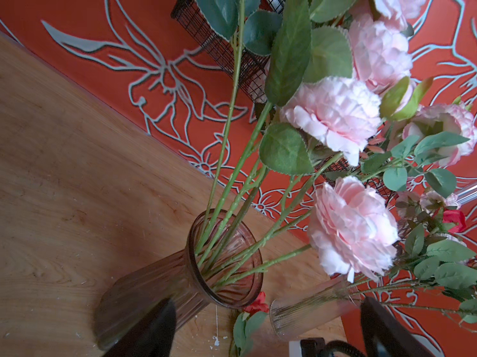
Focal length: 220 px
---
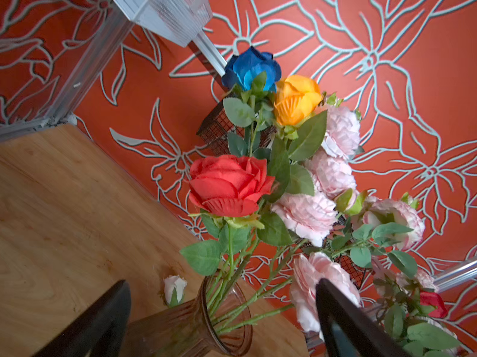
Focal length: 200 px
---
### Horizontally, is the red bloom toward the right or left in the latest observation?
Right

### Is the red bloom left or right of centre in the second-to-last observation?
Right

